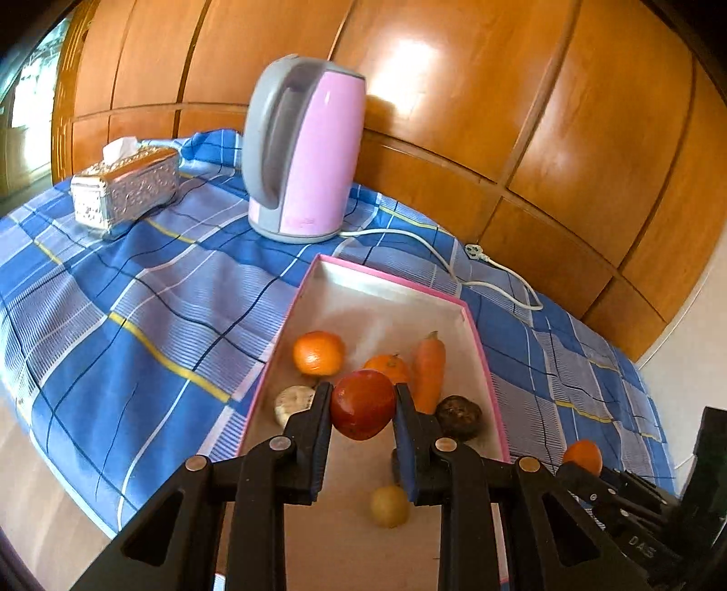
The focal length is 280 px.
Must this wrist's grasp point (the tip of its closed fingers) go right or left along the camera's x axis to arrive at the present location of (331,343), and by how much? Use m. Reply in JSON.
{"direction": "left", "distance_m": 0.021}

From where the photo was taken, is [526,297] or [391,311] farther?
[526,297]

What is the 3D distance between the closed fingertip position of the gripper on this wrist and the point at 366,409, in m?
0.030

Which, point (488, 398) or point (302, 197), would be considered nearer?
point (488, 398)

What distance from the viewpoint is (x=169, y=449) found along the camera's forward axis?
5.19 inches

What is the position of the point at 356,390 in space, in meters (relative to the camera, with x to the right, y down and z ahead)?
(-0.002, 0.028, 0.103)

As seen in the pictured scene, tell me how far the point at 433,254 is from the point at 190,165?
1.851 feet

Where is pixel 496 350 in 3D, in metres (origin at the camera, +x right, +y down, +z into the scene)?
(0.176, 0.044, 0.330)

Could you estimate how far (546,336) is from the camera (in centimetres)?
40.3

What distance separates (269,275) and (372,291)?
0.117 meters

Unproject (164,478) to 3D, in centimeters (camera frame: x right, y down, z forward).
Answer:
(-12.0, 9.9, 11.8)

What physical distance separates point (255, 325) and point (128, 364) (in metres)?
0.119

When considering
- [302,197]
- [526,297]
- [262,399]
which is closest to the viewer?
[262,399]

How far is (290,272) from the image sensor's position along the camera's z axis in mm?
302

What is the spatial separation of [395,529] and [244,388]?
0.143m

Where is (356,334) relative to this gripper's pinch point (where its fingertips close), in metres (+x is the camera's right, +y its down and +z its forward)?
(-0.005, -0.018, 0.133)

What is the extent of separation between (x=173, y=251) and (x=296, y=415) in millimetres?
302

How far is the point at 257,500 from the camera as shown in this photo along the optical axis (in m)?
0.053

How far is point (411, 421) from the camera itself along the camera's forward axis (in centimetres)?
9.1

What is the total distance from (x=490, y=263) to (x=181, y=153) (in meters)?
0.742

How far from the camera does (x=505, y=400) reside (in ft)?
0.881

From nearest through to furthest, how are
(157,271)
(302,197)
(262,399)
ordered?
(262,399)
(157,271)
(302,197)

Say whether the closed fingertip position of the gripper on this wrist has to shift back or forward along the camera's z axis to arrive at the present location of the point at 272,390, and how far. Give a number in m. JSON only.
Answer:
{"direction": "forward", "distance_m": 0.051}

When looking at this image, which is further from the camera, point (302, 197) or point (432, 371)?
point (302, 197)

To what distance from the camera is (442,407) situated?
8.18 inches

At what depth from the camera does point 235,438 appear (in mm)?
155

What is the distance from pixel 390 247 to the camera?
0.405 meters
